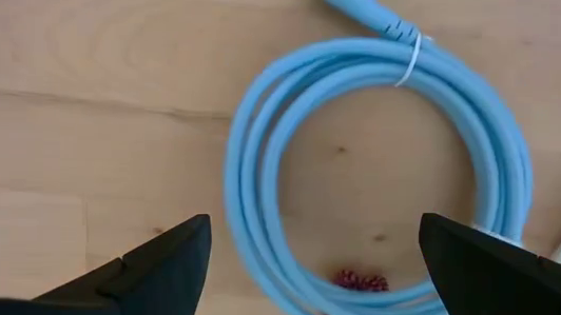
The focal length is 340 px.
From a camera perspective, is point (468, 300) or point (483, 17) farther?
point (483, 17)

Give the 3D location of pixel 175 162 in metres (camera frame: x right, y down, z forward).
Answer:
(-0.049, 0.003, 0.160)

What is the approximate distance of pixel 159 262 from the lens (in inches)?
2.85

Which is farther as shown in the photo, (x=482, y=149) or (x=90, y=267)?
(x=90, y=267)

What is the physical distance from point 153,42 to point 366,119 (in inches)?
3.94

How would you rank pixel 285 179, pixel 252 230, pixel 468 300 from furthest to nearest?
pixel 285 179 → pixel 252 230 → pixel 468 300

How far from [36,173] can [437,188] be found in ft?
0.629

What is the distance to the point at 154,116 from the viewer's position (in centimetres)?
15.6

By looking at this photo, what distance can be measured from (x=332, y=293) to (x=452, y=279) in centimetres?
7.7

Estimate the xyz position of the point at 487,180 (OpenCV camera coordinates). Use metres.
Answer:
(0.093, 0.010, 0.152)

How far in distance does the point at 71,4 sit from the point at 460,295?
178mm

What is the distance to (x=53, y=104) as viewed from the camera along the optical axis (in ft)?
0.506

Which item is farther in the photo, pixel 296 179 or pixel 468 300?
pixel 296 179

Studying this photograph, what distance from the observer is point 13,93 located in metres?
0.153

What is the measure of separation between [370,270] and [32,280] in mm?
174

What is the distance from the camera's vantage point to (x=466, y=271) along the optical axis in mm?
82

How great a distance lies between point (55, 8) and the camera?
0.146m

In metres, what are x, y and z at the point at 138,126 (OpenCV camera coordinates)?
(-0.065, -0.014, 0.157)

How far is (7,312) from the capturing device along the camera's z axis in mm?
38

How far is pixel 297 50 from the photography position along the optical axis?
139 mm

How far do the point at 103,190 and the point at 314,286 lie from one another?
0.109m

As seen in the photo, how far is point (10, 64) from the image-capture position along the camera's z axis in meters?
0.151

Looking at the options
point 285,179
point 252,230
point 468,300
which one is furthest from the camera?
point 285,179
